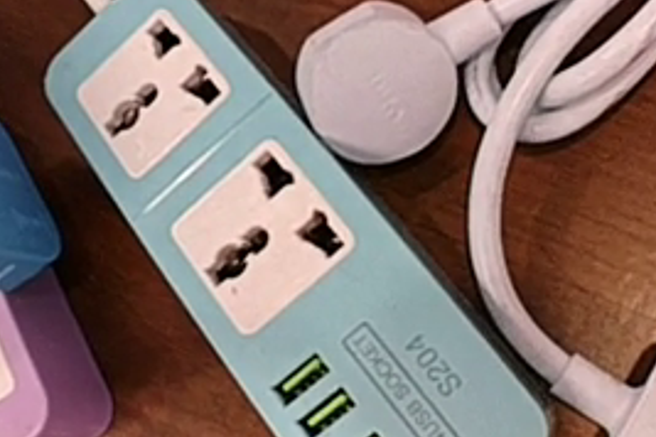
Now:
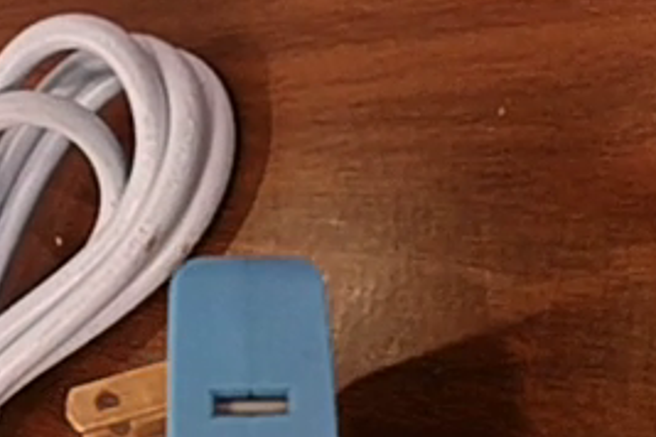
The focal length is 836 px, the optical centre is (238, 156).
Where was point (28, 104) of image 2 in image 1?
out of view
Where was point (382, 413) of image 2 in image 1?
out of view
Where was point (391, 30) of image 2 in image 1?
out of view
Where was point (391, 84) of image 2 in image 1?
out of view
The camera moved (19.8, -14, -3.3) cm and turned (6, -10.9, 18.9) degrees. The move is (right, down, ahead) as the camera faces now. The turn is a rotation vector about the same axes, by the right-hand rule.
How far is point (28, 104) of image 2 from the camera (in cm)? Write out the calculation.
In image 1: out of view, so can't triangulate
Depth ~ 16.2 cm
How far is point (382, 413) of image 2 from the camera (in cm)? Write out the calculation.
In image 1: out of view, so can't triangulate
Depth ~ 13.5 cm
